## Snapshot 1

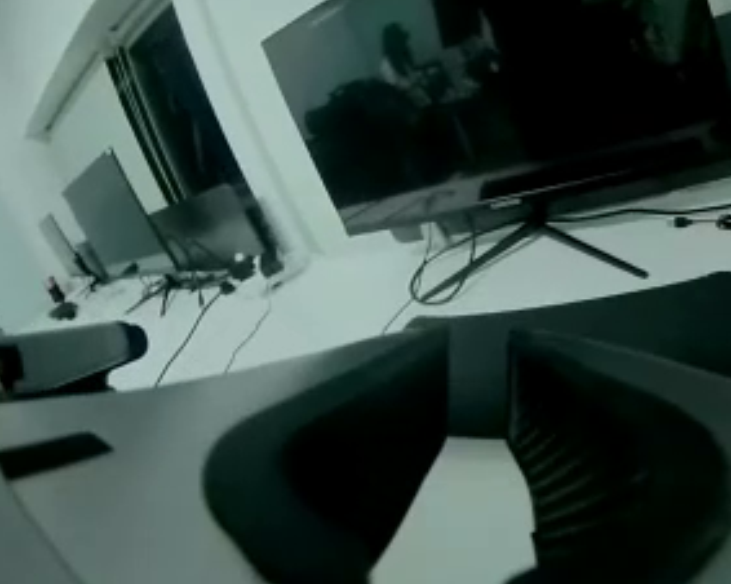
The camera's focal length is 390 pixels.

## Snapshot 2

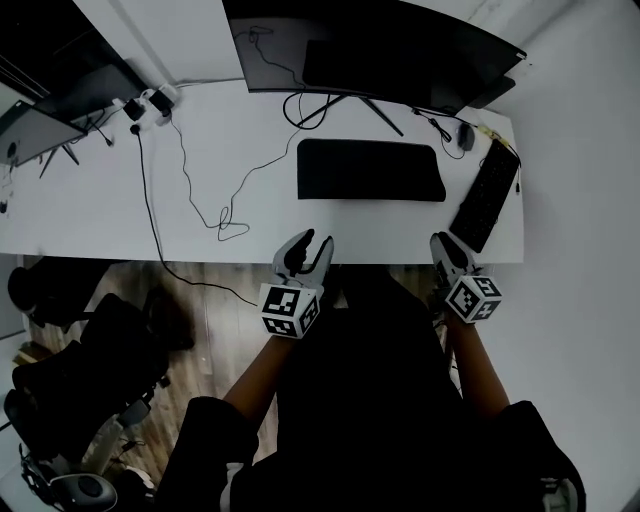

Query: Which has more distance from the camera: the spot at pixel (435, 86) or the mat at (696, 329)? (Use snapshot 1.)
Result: the spot at pixel (435, 86)
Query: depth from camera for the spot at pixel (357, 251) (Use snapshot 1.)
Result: 93.4 cm
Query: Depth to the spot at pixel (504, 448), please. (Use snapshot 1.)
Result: 36.0 cm
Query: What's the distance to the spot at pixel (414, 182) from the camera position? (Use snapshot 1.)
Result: 56.6 cm
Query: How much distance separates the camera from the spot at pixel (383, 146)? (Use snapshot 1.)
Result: 55.6 cm
